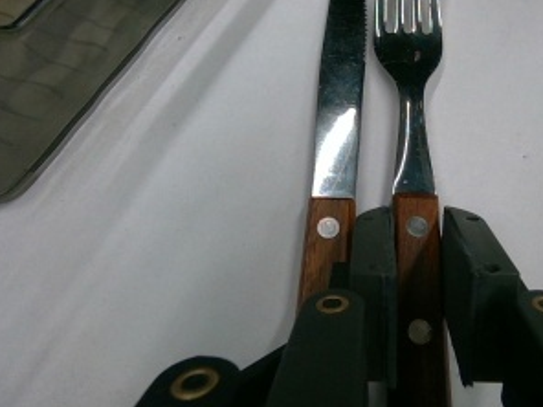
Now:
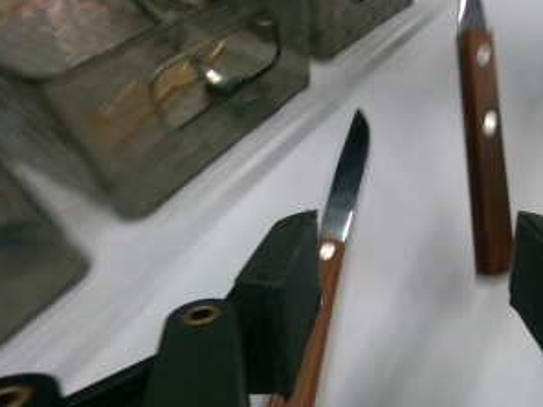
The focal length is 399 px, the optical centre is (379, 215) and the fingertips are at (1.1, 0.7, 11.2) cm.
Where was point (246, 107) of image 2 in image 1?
out of view
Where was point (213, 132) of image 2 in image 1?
[96, 31]
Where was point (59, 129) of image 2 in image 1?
out of view
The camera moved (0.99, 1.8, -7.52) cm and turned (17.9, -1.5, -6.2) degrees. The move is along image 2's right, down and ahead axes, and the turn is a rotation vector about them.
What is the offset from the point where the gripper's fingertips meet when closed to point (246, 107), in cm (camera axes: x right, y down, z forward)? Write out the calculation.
In image 1: out of view, so can't triangulate
Estimated depth ≈ 22.3 cm
Right of the camera = (x - centre x) · depth / focal length = (246 - 379) · 22.3 / 399 = -7.4 cm
Down from the camera = (y - centre y) · depth / focal length = (107 - 215) · 22.3 / 399 = -6.0 cm
From the fingertips = (right, down, depth) - fingertips = (-7.4, -6.0, 22.3) - (1.1, 0.7, 11.2) = (-8.5, -6.7, 11.1) cm
Is that point where the fingertips would close? no
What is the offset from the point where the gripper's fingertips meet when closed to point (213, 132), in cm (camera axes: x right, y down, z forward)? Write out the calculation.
In image 1: (96, 31)
Lens distortion: small
With the camera's turn undone = (96, 31) rotated by (-17.9, 1.5, 6.2) degrees = (150, 144)
Parallax in x = 150 - 213 = -63 px
Pixels from centre = 150 - 379 = -229 px
Depth = (focal length · move right - pixels from centre · move ahead) / parallax = (399 · 0.99 - (-229) · (-7.52)) / (-63) = (395.01 - 1722.08) / (-63) = -1327.07 / (-63) = 21.1 cm
Right of the camera = (x - centre x) · depth / focal length = (213 - 379) · 21.1 / 399 = -8.8 cm
Down from the camera = (y - centre y) · depth / focal length = (132 - 215) · 21.1 / 399 = -4.4 cm
From the fingertips = (right, down, depth) - fingertips = (-8.8, -4.4, 21.1) - (1.1, 0.7, 11.2) = (-9.9, -5.1, 9.9) cm
Is that point where the fingertips would close? no
